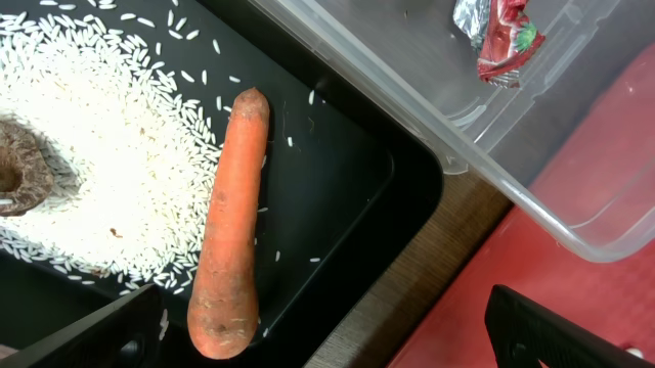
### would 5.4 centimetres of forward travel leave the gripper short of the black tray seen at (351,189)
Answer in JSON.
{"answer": true}

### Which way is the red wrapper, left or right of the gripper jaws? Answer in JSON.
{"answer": "right"}

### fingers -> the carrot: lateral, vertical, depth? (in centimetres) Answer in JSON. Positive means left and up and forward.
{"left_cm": 5.3, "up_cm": -6.0, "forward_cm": 5.4}

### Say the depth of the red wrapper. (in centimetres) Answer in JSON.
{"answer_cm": 16.0}

